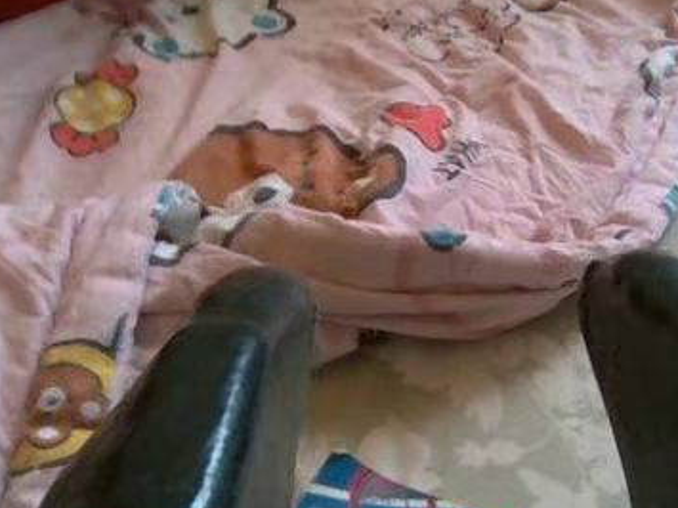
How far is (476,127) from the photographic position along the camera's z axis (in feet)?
2.136

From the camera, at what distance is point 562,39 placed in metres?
0.774

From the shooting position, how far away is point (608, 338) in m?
0.093

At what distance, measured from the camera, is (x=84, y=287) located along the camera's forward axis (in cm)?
44.9

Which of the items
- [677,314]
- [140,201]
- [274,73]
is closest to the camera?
[677,314]

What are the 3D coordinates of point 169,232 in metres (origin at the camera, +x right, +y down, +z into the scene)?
(-0.105, -0.012, 0.496)

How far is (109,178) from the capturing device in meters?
0.624

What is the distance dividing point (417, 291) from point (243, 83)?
1.180 ft

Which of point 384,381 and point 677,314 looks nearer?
point 677,314

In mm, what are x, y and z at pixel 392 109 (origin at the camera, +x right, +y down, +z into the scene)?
(46, -122, 661)

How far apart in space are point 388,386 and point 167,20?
1.770 feet

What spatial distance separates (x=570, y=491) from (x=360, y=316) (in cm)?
15.6

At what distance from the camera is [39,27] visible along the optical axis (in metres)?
0.834

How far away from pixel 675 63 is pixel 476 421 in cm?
47.3

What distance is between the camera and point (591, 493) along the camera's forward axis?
38.7 cm

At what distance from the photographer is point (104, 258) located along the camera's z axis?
463mm

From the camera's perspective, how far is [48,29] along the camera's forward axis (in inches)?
32.91

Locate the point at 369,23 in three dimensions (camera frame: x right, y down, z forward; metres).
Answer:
(0.033, -0.237, 0.812)

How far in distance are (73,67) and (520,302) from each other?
1.688 ft

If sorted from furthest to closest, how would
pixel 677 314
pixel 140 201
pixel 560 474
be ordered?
pixel 140 201, pixel 560 474, pixel 677 314

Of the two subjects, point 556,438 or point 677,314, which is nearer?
point 677,314

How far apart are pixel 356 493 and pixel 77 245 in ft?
0.741
